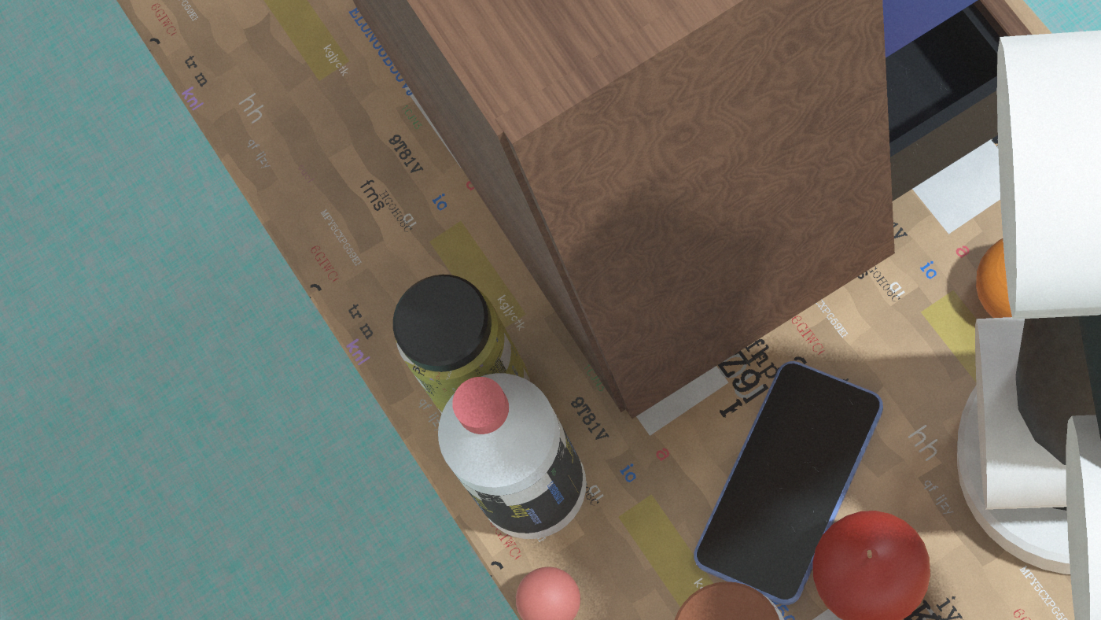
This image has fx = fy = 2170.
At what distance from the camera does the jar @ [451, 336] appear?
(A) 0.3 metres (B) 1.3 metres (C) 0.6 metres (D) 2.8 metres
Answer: (B)
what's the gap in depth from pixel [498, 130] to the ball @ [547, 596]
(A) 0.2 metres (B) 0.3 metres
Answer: (B)
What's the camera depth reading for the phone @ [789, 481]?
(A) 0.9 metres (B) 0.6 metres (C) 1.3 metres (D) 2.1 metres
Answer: (C)
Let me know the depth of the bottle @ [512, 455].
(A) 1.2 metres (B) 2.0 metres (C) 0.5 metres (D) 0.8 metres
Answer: (A)
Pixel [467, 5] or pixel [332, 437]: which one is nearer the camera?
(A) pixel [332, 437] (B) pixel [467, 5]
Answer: (B)
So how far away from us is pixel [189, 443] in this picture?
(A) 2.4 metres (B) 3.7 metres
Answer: (A)
